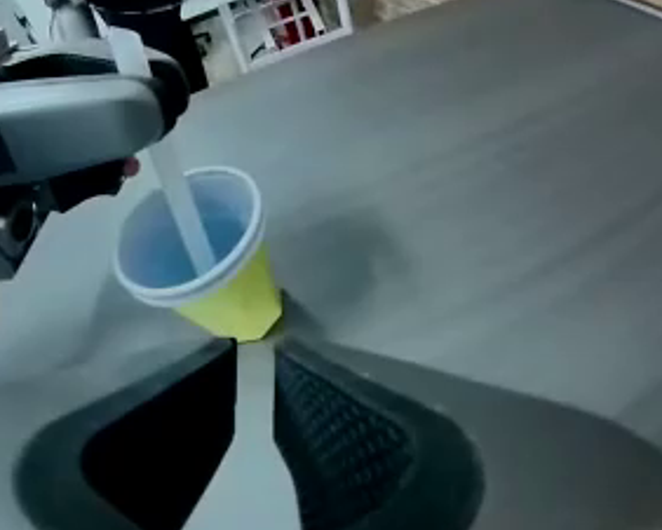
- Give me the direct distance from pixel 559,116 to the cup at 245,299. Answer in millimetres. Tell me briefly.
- Close to 278 mm.
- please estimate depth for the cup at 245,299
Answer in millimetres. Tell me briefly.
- Estimated at 172 mm.
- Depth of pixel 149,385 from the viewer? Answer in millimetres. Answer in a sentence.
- The depth is 79 mm.
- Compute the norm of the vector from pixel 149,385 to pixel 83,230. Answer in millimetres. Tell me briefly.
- About 301 mm apart.
